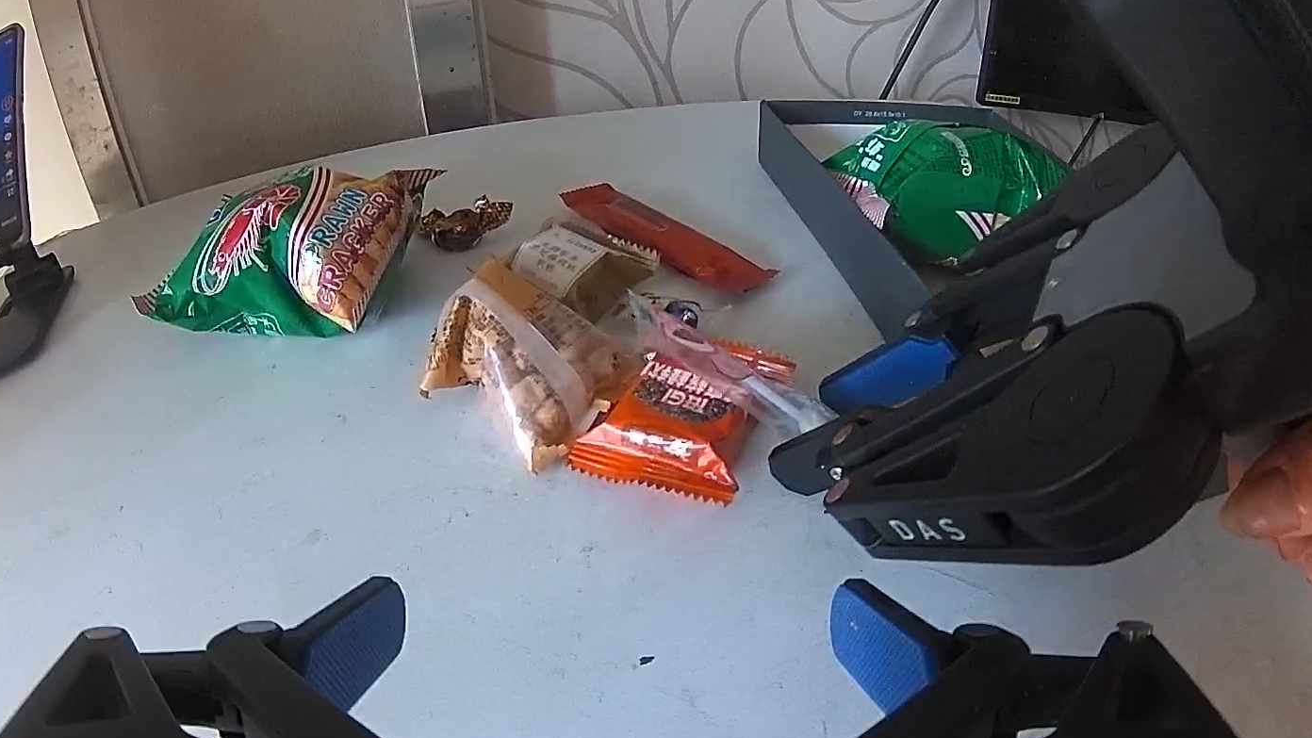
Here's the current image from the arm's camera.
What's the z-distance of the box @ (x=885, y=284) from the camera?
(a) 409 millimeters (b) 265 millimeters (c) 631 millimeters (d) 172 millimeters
b
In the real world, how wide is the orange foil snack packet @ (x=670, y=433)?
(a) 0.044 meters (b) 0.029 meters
a
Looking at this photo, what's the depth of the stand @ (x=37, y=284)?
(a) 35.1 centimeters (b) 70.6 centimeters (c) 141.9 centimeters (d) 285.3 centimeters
a
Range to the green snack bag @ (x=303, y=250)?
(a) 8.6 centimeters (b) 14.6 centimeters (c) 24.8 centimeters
c
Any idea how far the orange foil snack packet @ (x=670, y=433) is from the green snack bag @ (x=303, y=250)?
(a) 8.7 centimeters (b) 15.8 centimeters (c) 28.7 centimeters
b
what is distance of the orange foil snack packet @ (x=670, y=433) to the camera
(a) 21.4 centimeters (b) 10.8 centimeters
a
